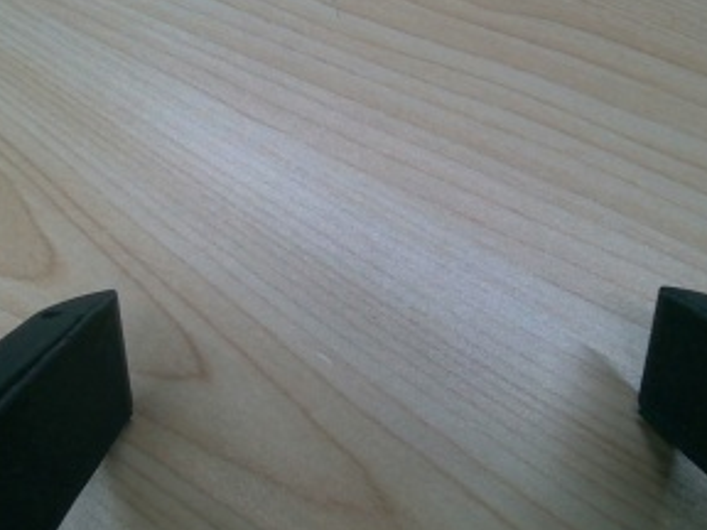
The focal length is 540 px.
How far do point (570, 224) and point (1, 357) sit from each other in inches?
4.06

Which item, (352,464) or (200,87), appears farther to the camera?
(200,87)

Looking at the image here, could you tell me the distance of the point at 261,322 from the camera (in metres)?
0.101

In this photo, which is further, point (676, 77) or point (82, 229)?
point (676, 77)

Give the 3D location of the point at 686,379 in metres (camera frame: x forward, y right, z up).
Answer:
(0.075, 0.046, -0.016)

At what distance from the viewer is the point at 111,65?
131 mm

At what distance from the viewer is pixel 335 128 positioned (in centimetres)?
12.3

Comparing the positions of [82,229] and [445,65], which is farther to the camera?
[445,65]

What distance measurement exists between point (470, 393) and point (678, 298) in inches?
1.45

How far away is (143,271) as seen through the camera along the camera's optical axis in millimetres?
105

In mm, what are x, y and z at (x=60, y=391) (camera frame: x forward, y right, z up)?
(63, -35, -15)

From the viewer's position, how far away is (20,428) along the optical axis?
56mm

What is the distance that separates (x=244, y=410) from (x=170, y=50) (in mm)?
95

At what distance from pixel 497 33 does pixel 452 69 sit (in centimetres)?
1.9

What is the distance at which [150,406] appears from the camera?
0.093m

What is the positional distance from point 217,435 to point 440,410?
3.9 cm

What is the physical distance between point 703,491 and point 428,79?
0.332 feet

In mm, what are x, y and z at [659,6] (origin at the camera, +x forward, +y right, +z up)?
(146, 83, 70)

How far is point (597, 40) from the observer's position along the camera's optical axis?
139mm

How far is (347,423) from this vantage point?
93 millimetres

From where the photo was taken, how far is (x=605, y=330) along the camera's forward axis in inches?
4.03
